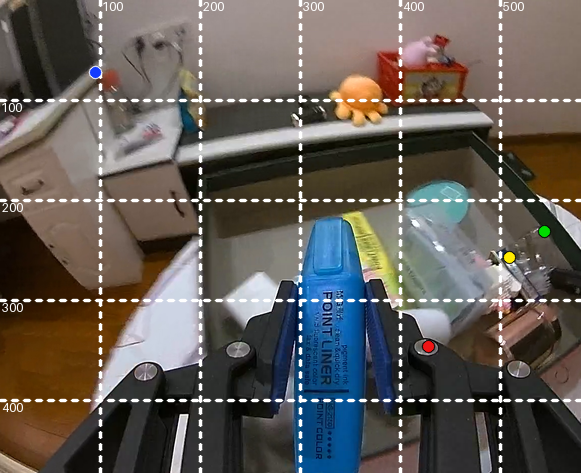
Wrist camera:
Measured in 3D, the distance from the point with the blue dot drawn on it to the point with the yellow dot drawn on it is 50.0 inches.
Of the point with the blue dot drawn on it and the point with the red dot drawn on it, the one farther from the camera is the point with the blue dot drawn on it.
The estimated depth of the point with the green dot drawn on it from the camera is 7.8 inches.
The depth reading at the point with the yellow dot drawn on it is 8.3 inches.
